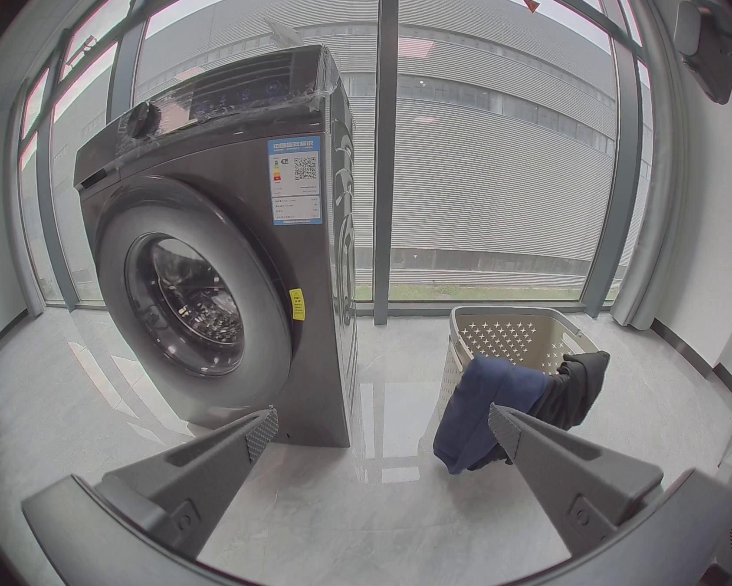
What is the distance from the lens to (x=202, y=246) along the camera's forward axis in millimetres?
277

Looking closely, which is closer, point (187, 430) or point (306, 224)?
point (306, 224)

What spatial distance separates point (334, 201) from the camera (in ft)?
0.991

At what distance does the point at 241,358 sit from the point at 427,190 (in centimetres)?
99.8

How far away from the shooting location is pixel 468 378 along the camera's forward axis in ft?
1.248

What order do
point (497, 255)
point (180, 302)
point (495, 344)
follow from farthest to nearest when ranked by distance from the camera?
point (497, 255)
point (495, 344)
point (180, 302)

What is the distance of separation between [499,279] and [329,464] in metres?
1.230

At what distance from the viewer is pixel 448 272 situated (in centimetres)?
117.4

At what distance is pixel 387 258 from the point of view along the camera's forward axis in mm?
971

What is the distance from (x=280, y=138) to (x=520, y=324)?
73.5 centimetres

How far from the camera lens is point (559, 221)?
1.014 meters

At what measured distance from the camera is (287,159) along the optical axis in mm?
249

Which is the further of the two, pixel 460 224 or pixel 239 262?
pixel 460 224

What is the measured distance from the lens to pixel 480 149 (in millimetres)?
884

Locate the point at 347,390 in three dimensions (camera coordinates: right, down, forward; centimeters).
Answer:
(-4.5, 23.0, 50.8)

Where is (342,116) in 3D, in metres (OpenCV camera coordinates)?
(-0.042, -0.292, 0.317)

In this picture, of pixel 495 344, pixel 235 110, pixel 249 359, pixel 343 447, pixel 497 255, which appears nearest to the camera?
pixel 235 110

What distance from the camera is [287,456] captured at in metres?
0.536

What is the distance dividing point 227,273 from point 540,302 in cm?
161.5

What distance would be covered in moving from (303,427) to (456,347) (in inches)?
16.69

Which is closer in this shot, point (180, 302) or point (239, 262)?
point (239, 262)

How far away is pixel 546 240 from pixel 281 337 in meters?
1.440

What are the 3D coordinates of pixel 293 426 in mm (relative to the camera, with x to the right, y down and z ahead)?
(-187, 334, 505)
